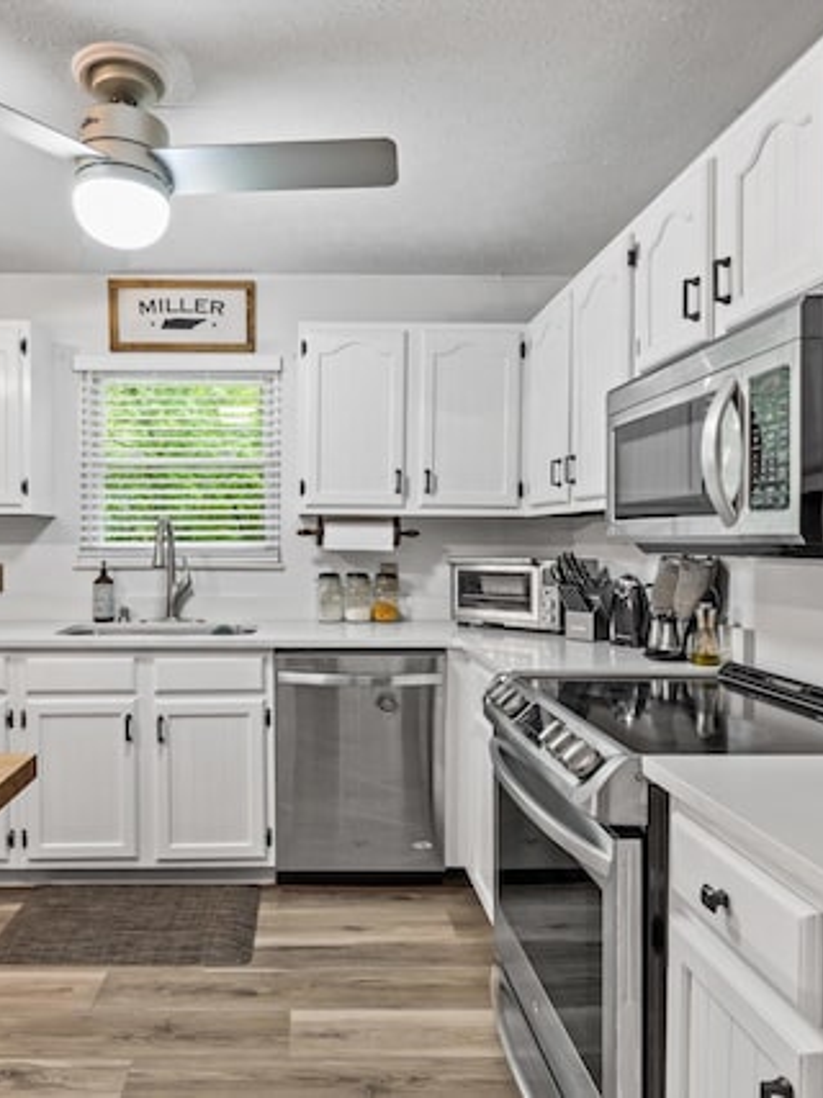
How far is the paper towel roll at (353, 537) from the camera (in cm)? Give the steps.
Edges: (317, 535), (398, 536)
Actual span ≈ 33.9 cm
Span in the image = √((398 - 317)² + (536 - 535)²) = 81 px
Focal length ≈ 870 px
Depth = focal length × actual span / span in the image = 870 × 33.9 / 81 = 364.1 cm
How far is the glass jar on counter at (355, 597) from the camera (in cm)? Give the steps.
Edges: (357, 571), (358, 622)
Actual span ≈ 21.9 cm
Span in the image = √((358 - 357)² + (622 - 571)²) = 51 px
Depth = focal length × actual span / span in the image = 870 × 21.9 / 51 = 373.6 cm
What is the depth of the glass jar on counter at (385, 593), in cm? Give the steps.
Edges: (383, 563), (387, 623)
Actual span ≈ 25.5 cm
Span in the image = √((387 - 383)² + (623 - 563)²) = 60 px
Depth = focal length × actual span / span in the image = 870 × 25.5 / 60 = 369.8 cm
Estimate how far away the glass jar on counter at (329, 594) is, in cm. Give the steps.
Edges: (328, 571), (330, 622)
Actual span ≈ 22.0 cm
Span in the image = √((330 - 328)² + (622 - 571)²) = 51 px
Depth = focal length × actual span / span in the image = 870 × 22.0 / 51 = 375.3 cm
